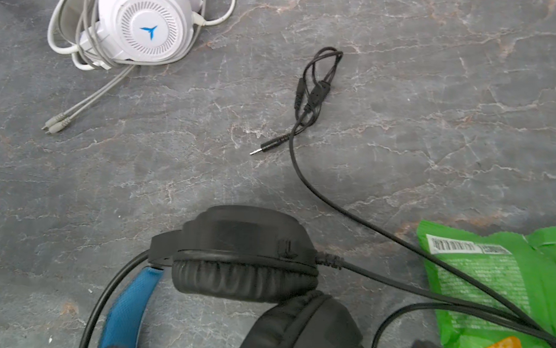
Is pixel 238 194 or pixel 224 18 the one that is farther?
pixel 224 18

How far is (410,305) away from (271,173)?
158 mm

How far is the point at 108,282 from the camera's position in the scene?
28.2cm

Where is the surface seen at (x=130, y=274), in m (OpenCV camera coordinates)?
(-0.141, 0.091, 0.277)

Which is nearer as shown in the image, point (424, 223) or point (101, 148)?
point (424, 223)

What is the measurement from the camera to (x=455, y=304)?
19.3cm

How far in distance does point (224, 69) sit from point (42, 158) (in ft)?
0.821

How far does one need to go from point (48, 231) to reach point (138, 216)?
0.111 meters

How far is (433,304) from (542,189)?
0.420 feet

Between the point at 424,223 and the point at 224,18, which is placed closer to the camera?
the point at 424,223

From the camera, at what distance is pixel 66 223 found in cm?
31.9

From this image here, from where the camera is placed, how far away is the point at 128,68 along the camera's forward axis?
0.366 metres

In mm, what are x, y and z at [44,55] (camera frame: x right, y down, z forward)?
(-354, -167, 446)

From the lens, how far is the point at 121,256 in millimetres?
290

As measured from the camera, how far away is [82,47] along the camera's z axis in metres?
0.342

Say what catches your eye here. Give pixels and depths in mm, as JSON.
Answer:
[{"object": "green snack bag", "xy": [545, 281], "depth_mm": 186}, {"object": "white headphones", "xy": [137, 19], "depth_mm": 321}]

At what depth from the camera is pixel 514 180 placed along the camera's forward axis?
249 mm

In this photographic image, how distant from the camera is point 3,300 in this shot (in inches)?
11.69
